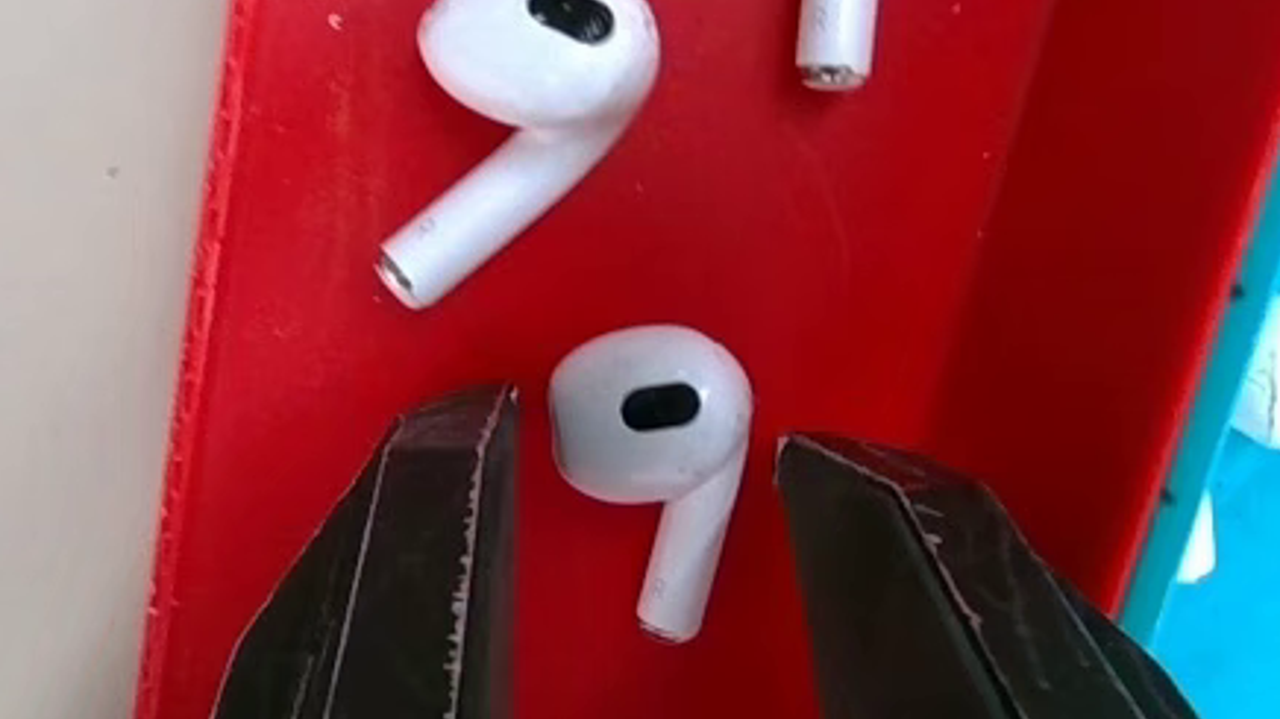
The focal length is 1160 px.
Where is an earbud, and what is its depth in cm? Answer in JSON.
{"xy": [653, 403], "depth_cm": 9.6}
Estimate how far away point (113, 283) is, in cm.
9.9
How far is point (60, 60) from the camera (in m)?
0.094
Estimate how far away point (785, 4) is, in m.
0.099
